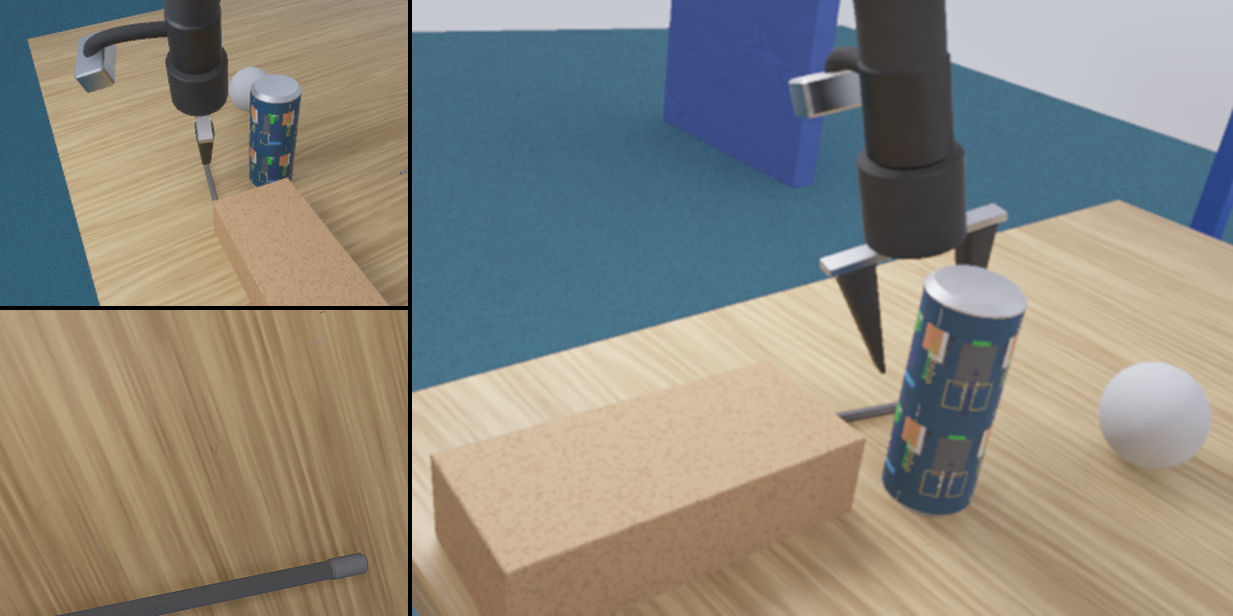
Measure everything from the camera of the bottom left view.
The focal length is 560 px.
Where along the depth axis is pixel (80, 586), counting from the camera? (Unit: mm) approximately 182 mm
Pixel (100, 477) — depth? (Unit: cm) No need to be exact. approximately 18 cm
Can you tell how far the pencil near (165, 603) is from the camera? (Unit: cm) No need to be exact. approximately 18 cm
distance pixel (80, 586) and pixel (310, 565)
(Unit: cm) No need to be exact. approximately 8 cm
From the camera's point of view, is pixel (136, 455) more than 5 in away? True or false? true
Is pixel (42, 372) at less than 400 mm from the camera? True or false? true
